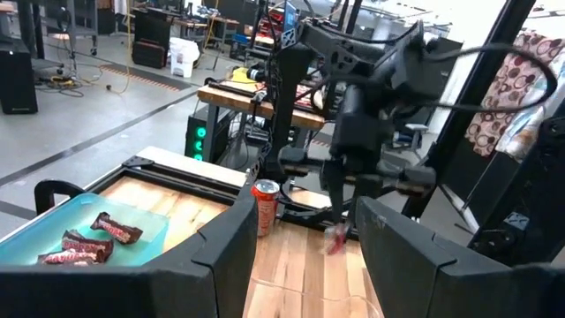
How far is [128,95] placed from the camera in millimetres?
3809

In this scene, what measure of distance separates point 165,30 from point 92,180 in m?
4.042

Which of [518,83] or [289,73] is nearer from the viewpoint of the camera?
[289,73]

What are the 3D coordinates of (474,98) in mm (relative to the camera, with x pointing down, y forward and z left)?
(-124, 561, -377)

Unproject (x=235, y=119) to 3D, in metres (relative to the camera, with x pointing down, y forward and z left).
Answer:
(-0.418, 2.876, 0.492)

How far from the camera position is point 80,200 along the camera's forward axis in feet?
1.810

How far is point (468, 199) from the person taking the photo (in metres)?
3.020

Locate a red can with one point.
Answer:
[264,206]

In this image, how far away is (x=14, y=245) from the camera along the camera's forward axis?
0.445 meters

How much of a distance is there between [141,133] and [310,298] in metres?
2.864

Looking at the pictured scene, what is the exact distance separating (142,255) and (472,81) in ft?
2.274

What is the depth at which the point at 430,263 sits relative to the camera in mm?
62

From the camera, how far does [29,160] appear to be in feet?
6.926

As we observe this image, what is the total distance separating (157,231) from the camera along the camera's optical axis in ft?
1.851

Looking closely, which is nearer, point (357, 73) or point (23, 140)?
point (357, 73)

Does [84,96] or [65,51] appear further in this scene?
[65,51]

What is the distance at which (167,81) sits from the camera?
4786 mm

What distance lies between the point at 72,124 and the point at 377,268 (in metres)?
3.418
